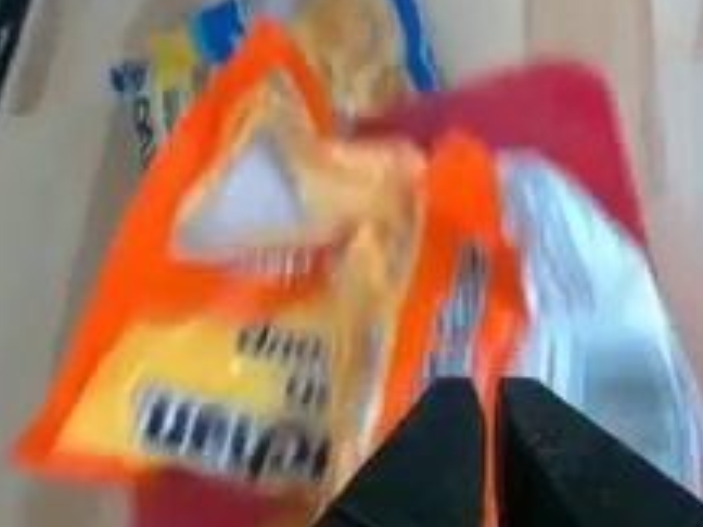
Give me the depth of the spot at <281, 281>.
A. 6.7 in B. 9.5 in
B
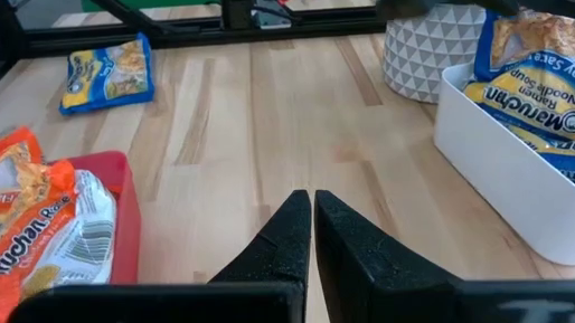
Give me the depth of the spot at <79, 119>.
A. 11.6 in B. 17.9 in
B
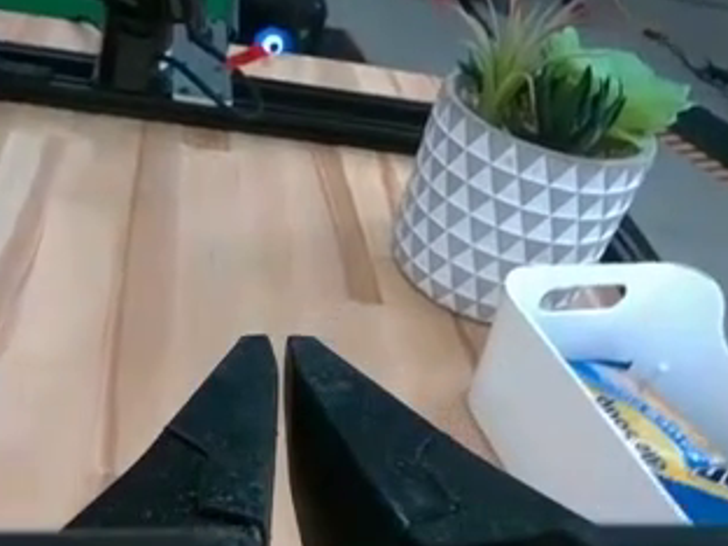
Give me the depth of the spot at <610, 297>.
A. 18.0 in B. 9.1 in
A
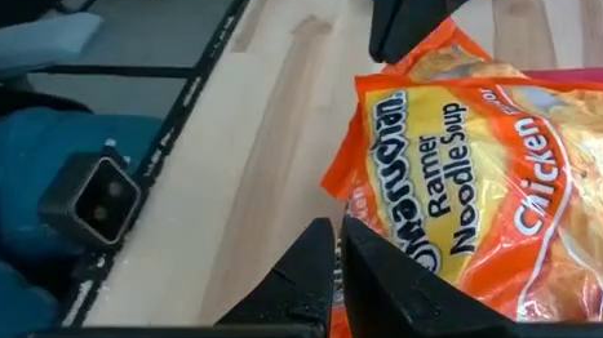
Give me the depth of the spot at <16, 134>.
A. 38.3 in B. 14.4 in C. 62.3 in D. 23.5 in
D
